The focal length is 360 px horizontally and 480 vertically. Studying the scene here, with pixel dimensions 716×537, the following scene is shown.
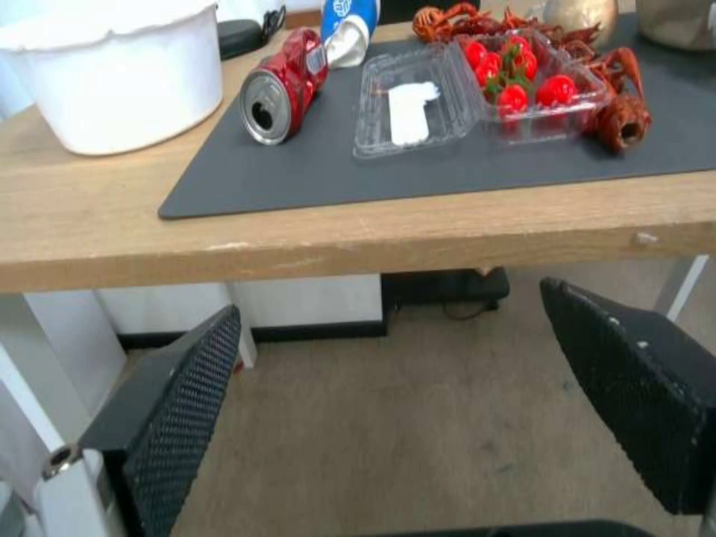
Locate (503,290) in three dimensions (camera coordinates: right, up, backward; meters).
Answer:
(0.507, -0.046, -1.252)

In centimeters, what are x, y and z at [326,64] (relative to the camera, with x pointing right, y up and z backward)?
(-3.6, 18.8, -43.8)

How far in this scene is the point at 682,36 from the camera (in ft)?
1.326

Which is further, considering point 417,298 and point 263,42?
point 417,298

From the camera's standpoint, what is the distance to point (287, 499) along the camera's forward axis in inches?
36.51

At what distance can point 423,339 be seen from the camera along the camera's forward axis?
1212 mm

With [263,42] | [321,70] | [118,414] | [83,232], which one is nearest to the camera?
[118,414]

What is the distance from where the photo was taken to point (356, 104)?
0.412m

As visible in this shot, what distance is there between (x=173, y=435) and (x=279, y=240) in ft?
0.587

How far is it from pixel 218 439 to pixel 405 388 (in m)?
0.554

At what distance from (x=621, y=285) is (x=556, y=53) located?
4.035ft

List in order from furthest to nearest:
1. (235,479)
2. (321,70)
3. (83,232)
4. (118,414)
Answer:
(235,479)
(321,70)
(83,232)
(118,414)

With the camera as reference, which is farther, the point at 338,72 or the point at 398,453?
the point at 398,453

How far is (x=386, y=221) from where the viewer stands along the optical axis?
0.836 feet

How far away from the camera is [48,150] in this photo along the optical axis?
0.425 m

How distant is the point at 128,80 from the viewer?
13.86 inches

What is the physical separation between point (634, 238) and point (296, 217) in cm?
22.7

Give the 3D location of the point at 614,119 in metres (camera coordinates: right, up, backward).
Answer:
(0.194, 0.086, -0.271)

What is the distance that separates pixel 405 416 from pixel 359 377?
17.4 cm

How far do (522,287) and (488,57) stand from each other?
108.0cm

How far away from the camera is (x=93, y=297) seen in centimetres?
113.0

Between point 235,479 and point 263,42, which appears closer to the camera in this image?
point 263,42

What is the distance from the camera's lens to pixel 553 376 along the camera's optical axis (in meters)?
1.073
